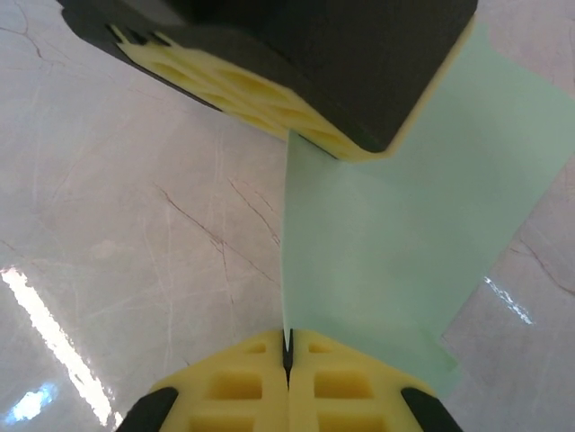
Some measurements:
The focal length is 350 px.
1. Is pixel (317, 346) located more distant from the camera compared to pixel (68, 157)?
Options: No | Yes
No
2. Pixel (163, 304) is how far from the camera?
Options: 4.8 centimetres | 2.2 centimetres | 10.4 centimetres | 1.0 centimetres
10.4 centimetres
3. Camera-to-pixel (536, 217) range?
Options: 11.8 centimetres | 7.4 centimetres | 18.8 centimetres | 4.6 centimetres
11.8 centimetres
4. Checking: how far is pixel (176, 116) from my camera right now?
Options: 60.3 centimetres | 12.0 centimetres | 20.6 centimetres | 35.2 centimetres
12.0 centimetres
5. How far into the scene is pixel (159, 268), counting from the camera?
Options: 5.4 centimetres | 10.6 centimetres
10.6 centimetres
